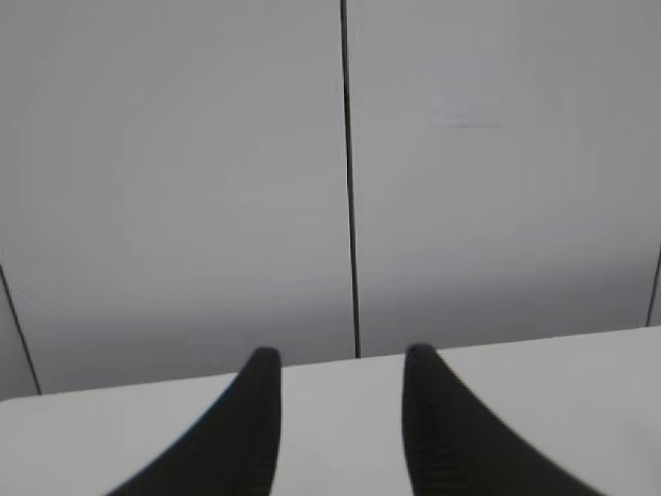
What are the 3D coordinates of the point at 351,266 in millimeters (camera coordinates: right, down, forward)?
(26, 23, 649)

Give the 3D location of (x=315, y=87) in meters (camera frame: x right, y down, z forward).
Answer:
(-0.016, -0.169, 0.546)

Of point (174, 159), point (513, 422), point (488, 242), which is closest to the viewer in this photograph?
point (513, 422)

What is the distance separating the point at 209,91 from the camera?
53.9cm

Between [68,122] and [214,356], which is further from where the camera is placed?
[214,356]

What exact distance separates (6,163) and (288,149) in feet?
0.961

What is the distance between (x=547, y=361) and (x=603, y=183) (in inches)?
9.39

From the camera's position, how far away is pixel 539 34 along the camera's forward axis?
554 mm

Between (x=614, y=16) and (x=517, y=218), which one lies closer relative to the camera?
(x=614, y=16)

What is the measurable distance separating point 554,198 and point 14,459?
0.627 meters

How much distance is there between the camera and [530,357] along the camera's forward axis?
56.1 cm

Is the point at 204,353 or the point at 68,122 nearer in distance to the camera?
the point at 68,122

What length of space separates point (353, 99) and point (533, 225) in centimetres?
27.7

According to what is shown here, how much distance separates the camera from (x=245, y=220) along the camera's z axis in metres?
0.601

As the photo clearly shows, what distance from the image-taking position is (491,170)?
2.017ft

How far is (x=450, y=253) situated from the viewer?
0.657 m

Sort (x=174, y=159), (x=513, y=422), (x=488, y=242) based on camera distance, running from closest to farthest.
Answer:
(x=513, y=422)
(x=174, y=159)
(x=488, y=242)

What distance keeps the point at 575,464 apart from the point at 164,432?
1.158 feet

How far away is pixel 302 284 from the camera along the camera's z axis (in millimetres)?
643

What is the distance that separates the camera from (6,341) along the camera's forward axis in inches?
24.32

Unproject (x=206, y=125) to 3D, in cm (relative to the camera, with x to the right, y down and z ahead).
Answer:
(-13.1, -12.9, 55.3)

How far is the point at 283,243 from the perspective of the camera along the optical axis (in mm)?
617

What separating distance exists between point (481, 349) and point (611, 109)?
31.0 centimetres
